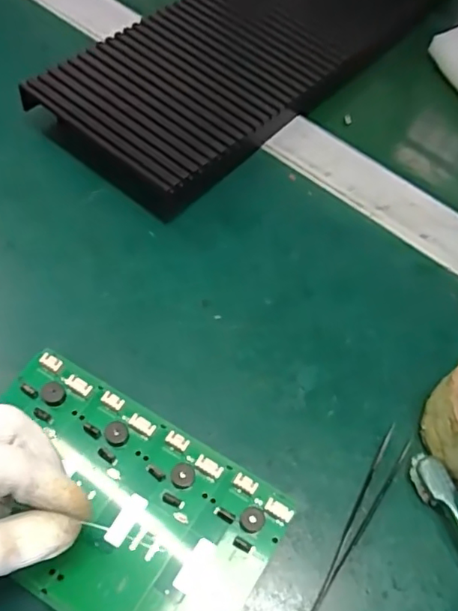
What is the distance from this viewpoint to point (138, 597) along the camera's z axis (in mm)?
268

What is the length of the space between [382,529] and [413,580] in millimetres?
32

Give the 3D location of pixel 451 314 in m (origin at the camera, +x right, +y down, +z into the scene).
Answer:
(0.150, 0.012, 0.393)

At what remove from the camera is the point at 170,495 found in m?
0.298

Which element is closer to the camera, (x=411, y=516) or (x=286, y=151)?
(x=411, y=516)

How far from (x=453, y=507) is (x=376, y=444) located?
0.182 ft

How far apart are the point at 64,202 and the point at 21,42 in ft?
0.543

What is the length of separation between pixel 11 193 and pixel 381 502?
339mm

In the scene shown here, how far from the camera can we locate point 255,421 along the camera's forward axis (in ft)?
1.101

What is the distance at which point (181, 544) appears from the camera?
285 mm

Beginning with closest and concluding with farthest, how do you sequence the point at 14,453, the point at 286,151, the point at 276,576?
the point at 14,453 → the point at 276,576 → the point at 286,151

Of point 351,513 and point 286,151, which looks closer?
point 351,513

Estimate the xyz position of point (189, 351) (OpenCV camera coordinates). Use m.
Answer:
(-0.026, 0.035, 0.362)

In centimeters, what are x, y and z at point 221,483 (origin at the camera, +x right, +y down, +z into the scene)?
(-0.4, 10.4, 30.4)

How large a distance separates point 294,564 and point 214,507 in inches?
2.14

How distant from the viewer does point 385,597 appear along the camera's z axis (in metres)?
0.284

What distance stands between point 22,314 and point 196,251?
12.6 centimetres

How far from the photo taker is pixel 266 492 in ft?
0.995

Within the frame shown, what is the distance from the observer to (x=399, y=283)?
0.406m

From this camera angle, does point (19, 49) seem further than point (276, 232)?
Yes

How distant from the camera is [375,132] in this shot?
1.698 feet

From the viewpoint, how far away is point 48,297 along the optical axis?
38.0 cm

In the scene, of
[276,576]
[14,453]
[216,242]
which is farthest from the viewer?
[216,242]
